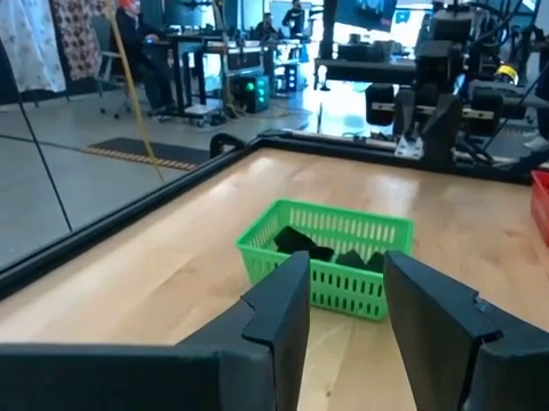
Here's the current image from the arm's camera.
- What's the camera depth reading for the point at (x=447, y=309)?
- ~6.6 cm
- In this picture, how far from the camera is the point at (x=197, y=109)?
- ~402.2 cm
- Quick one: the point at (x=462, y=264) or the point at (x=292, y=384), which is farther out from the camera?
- The point at (x=462, y=264)
